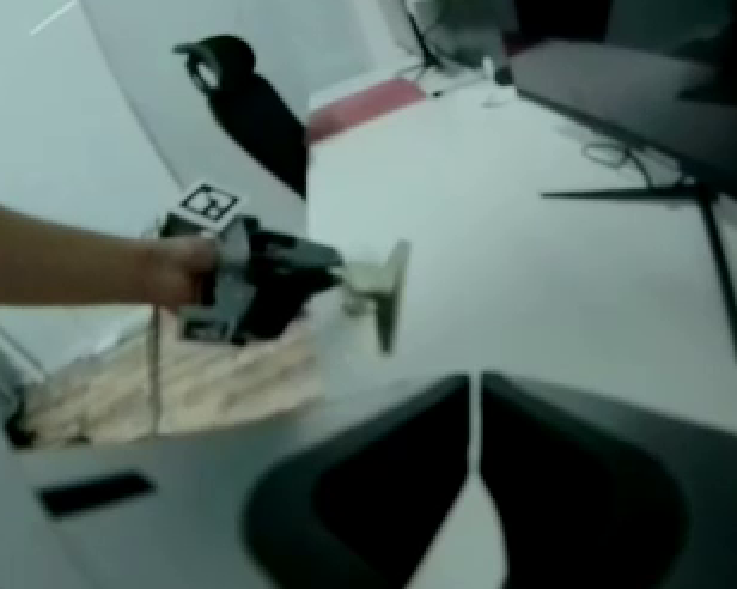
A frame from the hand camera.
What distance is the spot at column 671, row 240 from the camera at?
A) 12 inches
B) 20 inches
A)
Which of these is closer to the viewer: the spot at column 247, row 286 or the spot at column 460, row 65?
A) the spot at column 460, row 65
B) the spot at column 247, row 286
B)
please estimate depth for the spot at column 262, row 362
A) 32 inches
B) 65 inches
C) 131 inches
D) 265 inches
B)
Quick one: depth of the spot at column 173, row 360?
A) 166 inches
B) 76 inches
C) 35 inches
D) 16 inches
B)
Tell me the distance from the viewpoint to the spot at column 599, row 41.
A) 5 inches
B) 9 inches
B)
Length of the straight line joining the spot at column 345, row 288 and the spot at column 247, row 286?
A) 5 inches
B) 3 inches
A)
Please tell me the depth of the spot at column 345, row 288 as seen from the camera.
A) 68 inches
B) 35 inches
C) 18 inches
C)
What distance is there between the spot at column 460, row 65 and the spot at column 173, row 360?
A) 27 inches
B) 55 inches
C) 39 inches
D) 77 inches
D)
